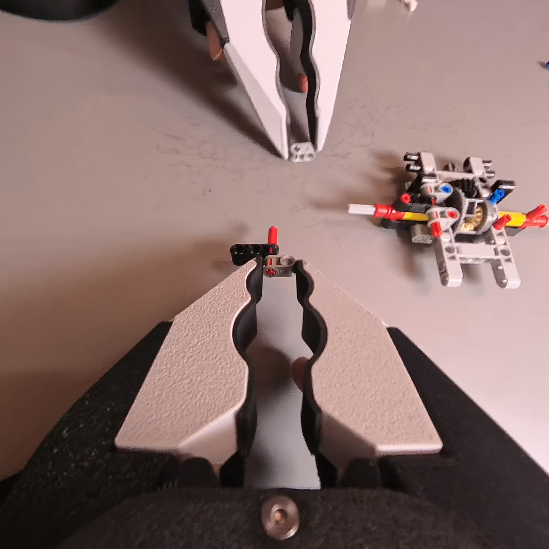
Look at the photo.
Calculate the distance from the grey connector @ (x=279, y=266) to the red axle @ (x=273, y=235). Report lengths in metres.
0.02 metres.
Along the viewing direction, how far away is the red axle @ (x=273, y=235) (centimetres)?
16 centimetres.
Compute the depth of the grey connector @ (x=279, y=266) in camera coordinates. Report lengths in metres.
0.15 metres.
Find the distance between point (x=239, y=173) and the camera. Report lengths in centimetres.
20 centimetres.
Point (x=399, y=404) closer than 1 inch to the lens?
No.
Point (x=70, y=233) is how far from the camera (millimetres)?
179 millimetres.
